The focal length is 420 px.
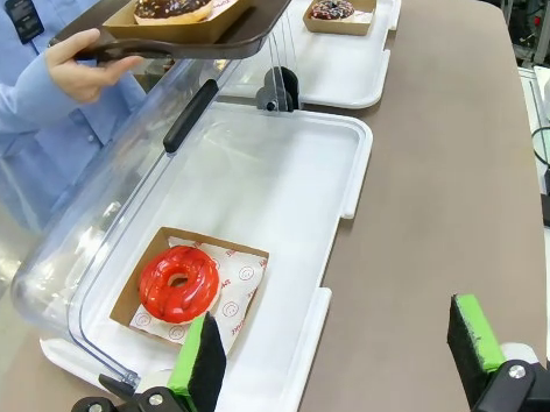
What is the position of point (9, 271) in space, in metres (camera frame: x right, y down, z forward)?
(-1.161, 0.294, 1.583)

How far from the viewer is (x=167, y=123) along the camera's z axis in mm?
373

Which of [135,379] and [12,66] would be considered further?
[12,66]

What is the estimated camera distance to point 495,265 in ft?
1.485

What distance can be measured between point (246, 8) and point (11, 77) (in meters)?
0.355

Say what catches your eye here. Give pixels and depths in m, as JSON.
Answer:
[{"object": "red donut", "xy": [177, 282], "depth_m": 0.455}]

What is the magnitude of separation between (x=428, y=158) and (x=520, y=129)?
18.5 centimetres

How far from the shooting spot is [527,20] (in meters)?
2.142

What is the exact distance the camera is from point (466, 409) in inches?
14.01

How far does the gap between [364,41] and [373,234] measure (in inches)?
18.11

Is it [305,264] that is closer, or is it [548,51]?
[305,264]

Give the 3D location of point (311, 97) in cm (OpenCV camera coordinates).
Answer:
(5.6, -16.9, 64.0)

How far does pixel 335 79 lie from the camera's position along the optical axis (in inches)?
27.57

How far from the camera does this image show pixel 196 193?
1.862ft

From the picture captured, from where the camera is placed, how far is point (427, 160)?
57.0cm

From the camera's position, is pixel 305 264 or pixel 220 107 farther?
pixel 220 107

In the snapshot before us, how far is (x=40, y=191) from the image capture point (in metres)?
0.609

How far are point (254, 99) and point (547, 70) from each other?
799 millimetres
